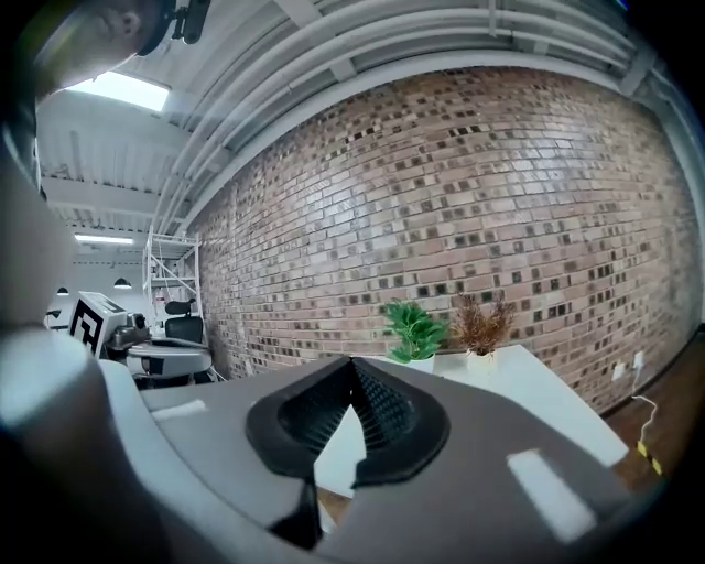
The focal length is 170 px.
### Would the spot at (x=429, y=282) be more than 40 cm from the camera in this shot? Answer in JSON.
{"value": true}

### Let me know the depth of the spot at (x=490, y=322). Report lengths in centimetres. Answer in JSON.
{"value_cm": 38.8}

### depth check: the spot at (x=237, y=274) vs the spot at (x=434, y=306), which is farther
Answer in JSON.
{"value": "spot at (x=237, y=274)"}

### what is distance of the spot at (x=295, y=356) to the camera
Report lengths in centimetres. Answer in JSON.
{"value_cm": 95.7}

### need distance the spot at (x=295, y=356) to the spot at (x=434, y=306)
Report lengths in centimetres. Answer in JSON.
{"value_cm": 85.4}

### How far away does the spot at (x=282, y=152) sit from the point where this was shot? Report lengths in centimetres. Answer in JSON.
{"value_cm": 102.0}

